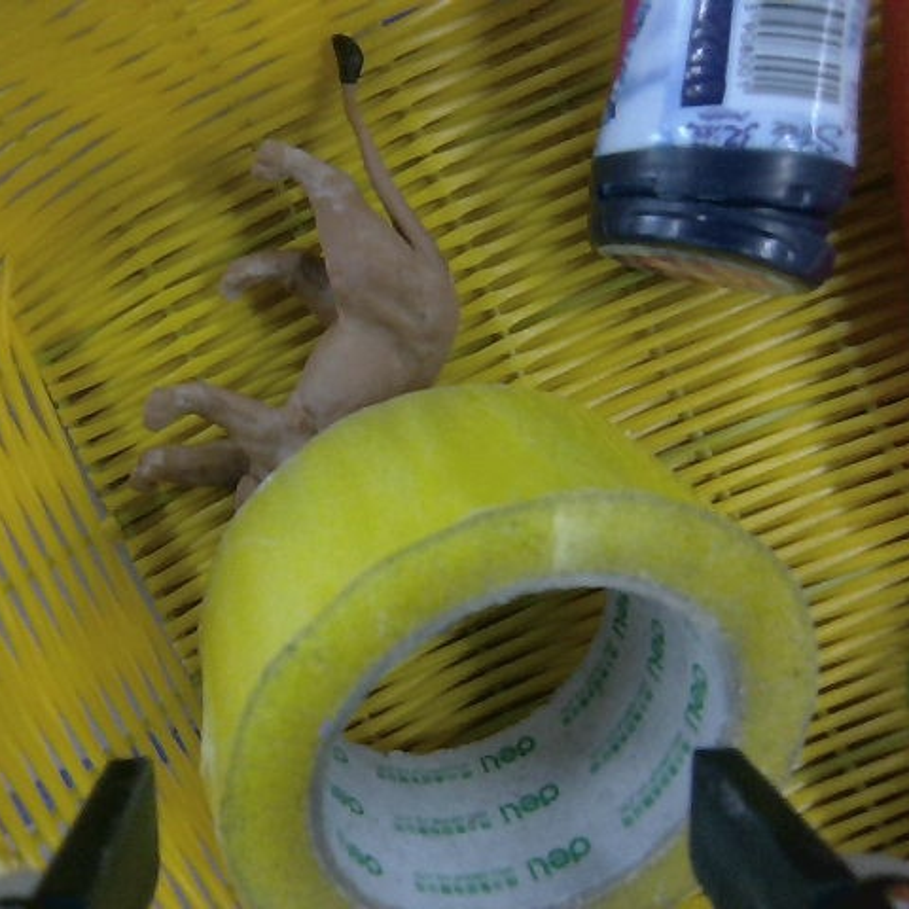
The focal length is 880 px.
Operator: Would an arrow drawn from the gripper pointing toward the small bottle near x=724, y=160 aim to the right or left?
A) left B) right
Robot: B) right
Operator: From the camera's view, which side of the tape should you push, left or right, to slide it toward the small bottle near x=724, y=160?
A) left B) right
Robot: A) left
